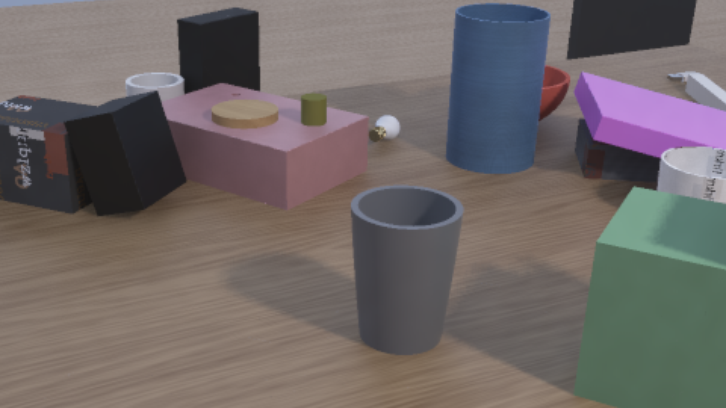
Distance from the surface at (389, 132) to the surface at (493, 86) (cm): 12.0
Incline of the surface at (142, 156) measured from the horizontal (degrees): 73
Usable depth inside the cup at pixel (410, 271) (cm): 7.4
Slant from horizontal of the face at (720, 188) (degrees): 89
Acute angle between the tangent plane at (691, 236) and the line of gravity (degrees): 90
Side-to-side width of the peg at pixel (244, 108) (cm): 5.3
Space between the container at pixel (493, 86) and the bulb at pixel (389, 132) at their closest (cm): 4.8
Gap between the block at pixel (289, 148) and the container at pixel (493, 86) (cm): 7.4
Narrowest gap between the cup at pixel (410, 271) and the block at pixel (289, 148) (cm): 16.2
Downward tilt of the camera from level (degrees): 23
